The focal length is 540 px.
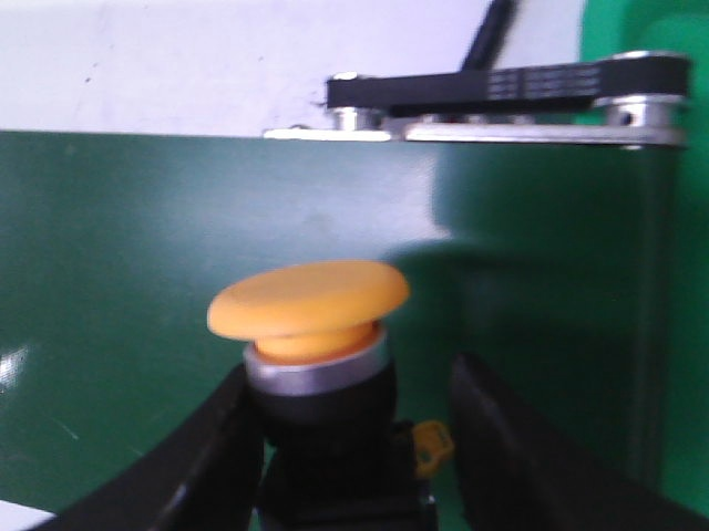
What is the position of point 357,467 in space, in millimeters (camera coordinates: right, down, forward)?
(0, 38, 97)

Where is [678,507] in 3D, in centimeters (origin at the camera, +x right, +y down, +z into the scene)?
(3.7, 2.9, 6.2)

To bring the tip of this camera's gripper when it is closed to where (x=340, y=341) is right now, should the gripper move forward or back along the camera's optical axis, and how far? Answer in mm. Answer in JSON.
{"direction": "back", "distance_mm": 19}

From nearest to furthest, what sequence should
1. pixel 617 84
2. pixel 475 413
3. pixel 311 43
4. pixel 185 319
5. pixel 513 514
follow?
pixel 513 514 → pixel 475 413 → pixel 617 84 → pixel 185 319 → pixel 311 43

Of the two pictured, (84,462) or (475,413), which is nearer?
(475,413)

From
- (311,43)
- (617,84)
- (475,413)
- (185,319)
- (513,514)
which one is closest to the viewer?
(513,514)

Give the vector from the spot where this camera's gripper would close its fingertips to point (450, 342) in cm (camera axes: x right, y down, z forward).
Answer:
(2.7, -0.5, 4.7)

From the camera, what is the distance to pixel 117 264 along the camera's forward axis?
19.0 cm

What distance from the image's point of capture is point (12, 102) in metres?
0.25

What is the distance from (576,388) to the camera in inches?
6.15

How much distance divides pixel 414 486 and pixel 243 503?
3.2 centimetres

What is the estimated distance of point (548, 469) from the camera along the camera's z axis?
73 millimetres

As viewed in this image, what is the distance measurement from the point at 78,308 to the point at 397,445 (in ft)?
0.46

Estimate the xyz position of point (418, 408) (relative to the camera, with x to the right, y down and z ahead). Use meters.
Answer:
(0.018, 0.048, 0.168)

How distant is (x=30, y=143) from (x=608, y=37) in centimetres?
19.8

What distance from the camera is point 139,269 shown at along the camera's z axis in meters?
0.19

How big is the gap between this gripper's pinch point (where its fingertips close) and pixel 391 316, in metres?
0.05

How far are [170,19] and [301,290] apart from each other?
0.19 metres

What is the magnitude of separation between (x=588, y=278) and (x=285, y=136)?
3.97 inches

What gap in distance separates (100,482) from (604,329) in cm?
18.0

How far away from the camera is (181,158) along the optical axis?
182 millimetres

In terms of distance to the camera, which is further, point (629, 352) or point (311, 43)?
point (311, 43)

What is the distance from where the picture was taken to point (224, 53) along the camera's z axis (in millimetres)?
236

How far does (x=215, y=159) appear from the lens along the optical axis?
0.587 feet

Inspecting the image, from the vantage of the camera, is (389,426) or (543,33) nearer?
(389,426)

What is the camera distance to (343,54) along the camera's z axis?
22.0cm

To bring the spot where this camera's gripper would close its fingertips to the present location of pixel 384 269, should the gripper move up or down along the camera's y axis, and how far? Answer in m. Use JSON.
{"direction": "up", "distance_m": 0.029}
